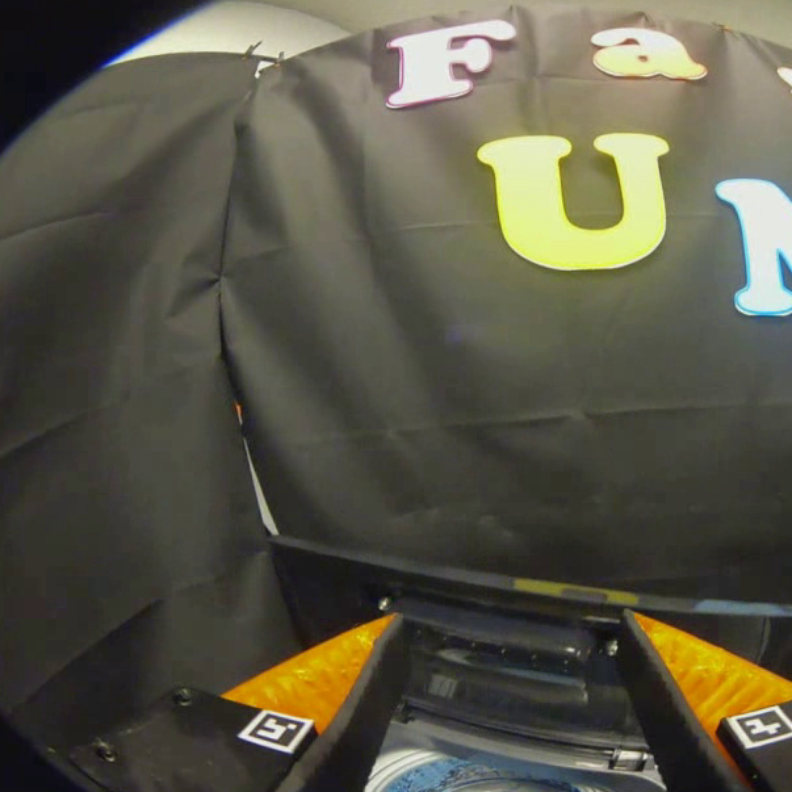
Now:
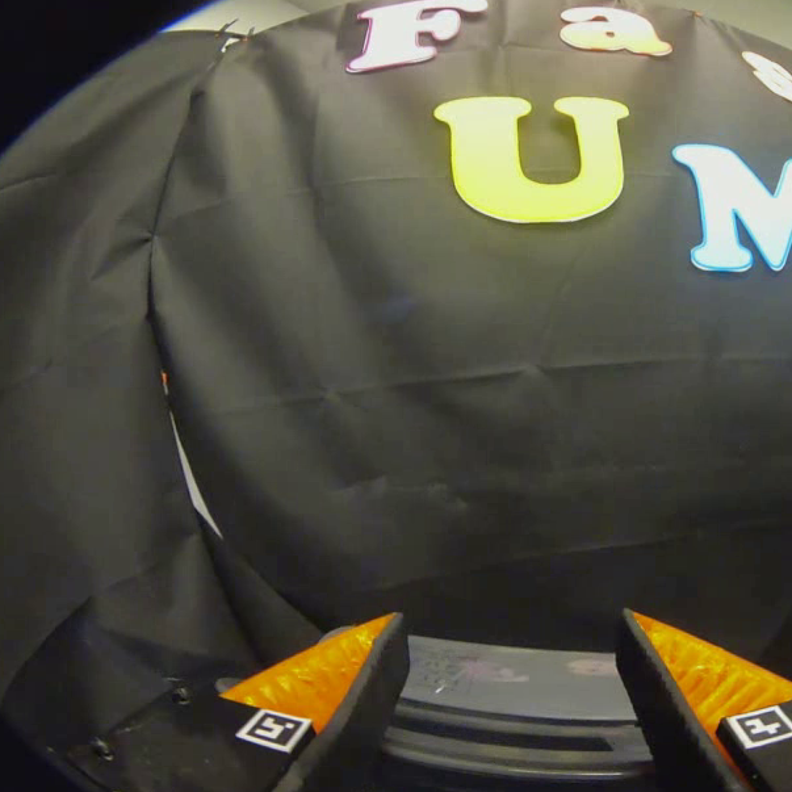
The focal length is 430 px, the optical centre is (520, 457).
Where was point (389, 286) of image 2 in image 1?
[445, 334]
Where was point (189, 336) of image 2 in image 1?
[260, 376]
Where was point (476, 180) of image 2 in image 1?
[522, 228]
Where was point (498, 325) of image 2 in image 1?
[547, 371]
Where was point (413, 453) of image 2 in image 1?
[467, 487]
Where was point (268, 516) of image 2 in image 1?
[332, 537]
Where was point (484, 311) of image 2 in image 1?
[534, 358]
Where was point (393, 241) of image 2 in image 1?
[447, 290]
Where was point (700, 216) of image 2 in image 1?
[744, 257]
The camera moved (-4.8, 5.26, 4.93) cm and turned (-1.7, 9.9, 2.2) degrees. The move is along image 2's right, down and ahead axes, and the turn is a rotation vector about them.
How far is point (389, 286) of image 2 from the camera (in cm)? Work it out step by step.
Match in image 1: (445, 334)
Lens distortion: too large to triangulate
Estimated depth ≈ 58.4 cm
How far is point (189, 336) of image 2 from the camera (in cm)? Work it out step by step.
Match in image 1: (260, 376)
Lens distortion: too large to triangulate
Estimated depth ≈ 47.8 cm
